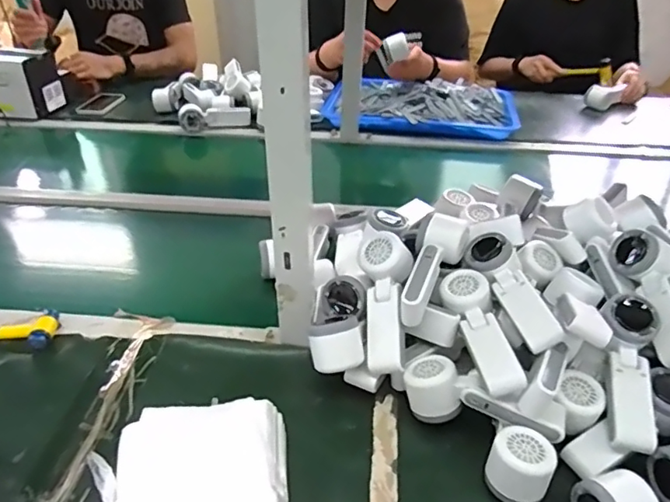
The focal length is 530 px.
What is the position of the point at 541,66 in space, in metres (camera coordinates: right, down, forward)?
(0.623, -0.557, 1.592)

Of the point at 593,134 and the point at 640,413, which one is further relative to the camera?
the point at 593,134

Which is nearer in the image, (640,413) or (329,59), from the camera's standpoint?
(640,413)

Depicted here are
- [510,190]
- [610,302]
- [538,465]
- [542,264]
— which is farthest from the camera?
[510,190]

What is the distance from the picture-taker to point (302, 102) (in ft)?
1.640

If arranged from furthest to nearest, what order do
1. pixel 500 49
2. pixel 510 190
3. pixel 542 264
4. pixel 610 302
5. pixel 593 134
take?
pixel 500 49
pixel 593 134
pixel 510 190
pixel 542 264
pixel 610 302

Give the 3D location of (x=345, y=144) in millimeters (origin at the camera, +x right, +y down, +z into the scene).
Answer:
(25, -253, 1246)

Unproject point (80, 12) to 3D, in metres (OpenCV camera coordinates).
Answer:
(-0.783, -0.733, 1.622)

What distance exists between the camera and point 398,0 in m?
1.665

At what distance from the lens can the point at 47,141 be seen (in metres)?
1.391

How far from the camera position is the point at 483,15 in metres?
2.585

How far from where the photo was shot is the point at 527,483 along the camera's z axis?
1.660ft

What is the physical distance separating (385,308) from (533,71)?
129.3cm

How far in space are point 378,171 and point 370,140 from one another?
100mm

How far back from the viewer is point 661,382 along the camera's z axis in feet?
1.889

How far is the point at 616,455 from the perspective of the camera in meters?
0.530

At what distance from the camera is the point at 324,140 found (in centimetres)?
122.9

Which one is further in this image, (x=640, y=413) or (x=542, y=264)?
(x=542, y=264)

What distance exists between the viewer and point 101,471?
472mm

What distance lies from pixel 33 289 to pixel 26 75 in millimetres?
1104

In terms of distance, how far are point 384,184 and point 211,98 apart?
0.486 m

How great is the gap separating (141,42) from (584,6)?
4.595 feet

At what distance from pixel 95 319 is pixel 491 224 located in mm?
546
